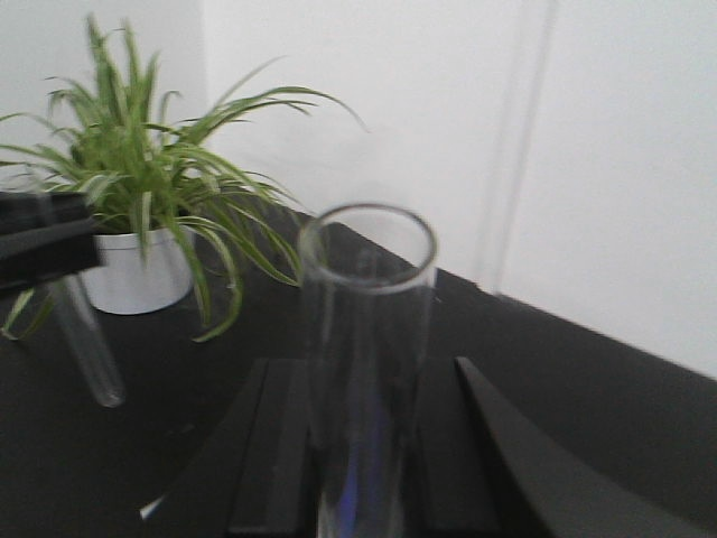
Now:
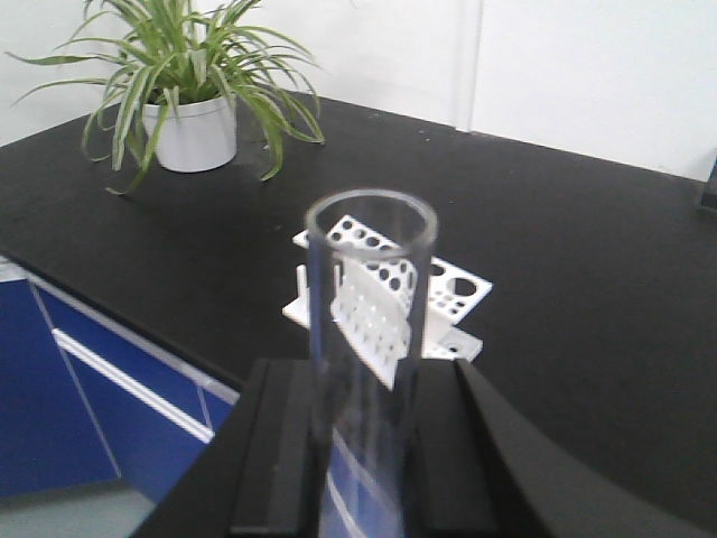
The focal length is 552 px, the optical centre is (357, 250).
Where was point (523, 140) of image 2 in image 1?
[566, 319]
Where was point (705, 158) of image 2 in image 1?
out of view
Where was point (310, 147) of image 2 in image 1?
[283, 294]
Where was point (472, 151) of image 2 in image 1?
[494, 327]
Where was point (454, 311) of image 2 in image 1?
out of view
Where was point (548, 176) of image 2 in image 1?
[597, 386]
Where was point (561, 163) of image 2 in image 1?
[618, 365]
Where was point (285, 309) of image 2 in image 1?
out of view
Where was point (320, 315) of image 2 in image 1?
moved
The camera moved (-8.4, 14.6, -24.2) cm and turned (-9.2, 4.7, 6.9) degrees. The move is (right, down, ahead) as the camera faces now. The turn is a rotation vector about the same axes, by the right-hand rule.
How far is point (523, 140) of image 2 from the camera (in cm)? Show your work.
Match in image 1: (566, 319)
Lens distortion: small
Without the rotation = (566, 319) rotated by (9.2, -4.7, -6.9) degrees = (516, 207)
Disparity in y = 207 − 140 = 67 px
Pixels from centre = 207 − 250 = -43 px
Depth = (focal length × move down − pixels from centre × move ahead) / disparity = (552 × 14.6 − (-43) × (-24.2)) / 67 = (8059.2 − 1040.6) / 67 = 7018.6 / 67 = 104.8 cm
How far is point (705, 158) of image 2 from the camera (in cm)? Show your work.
Match in image 1: out of view, so can't triangulate
Depth by eye ≈ 89.9 cm
